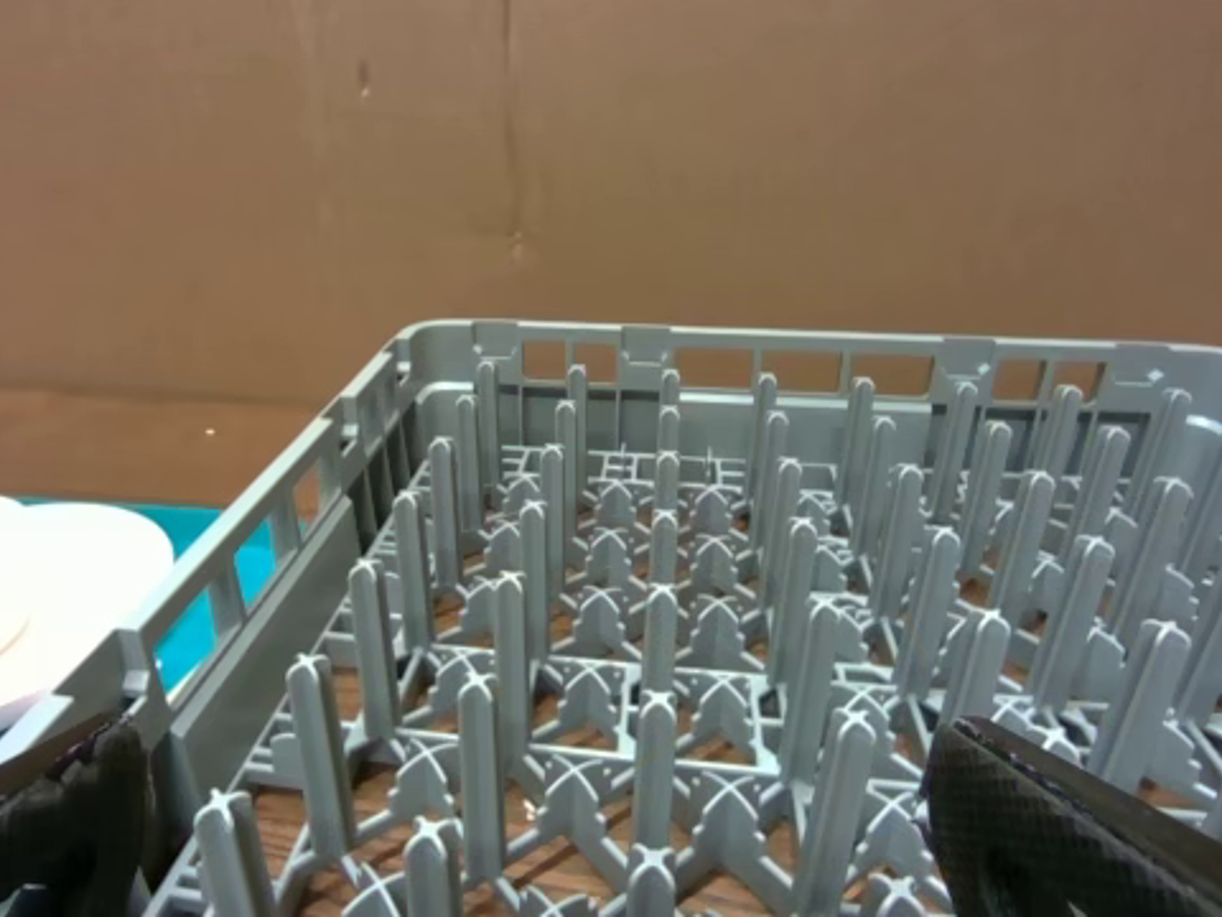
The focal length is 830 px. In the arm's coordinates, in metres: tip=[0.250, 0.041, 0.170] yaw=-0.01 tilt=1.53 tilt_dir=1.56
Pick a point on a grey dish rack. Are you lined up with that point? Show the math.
Grey dish rack: at (752, 635)
Spot straight below the gripper: below the image
Error right in the image ~ 0.095 m
Error up in the image ~ 0.238 m
Image right, in the arm's axes = (cos(yaw), sin(yaw)) = (cos(-0.01), sin(-0.01)) = (1.000, -0.010)
Image up, in the arm's axes = (-sin(yaw), cos(yaw)) = (0.010, 1.000)
Move = error right * image right + error up * image up = 0.095 * (1.000, -0.010) + 0.238 * (0.010, 1.000) = (0.097, 0.237) m
Goal = tip + move = (0.250, 0.041) + (0.097, 0.237) = (0.347, 0.278) m
Distance to move = sqrt(0.097**2 + 0.237**2) = 0.256 m
Lined up (within 0.02 m)? 0.256 >= 0.02, so no
